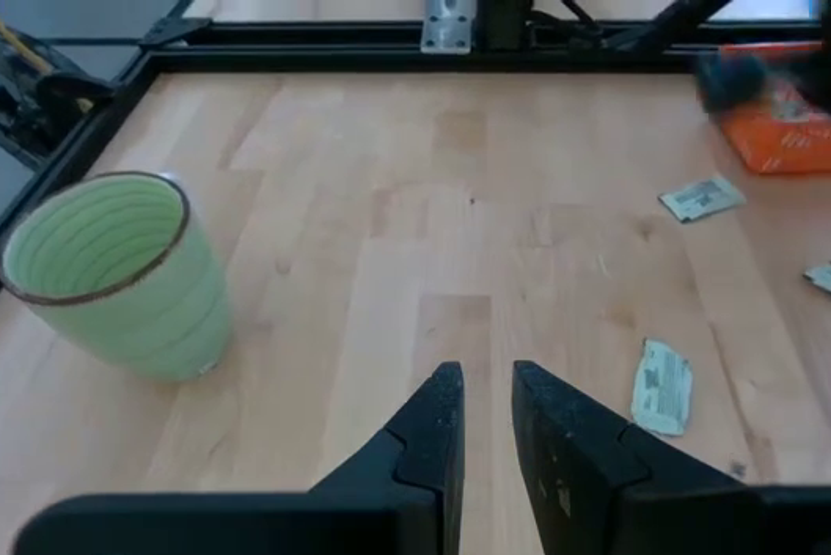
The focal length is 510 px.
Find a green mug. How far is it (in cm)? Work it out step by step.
Position in the image: (109, 264)
Endpoints: (69, 189), (164, 379)
Span in pixels = √((164 - 69)² + (379 - 189)²) = 212 px
Physical span ≈ 11.3 cm
Depth = focal length · physical span / span in pixels = 510 · 11.3 / 212 = 27.2 cm
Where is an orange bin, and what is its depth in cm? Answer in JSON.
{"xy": [786, 139], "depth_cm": 37.9}
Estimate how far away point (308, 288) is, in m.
0.351
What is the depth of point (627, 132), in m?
0.448
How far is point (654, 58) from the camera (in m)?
0.495
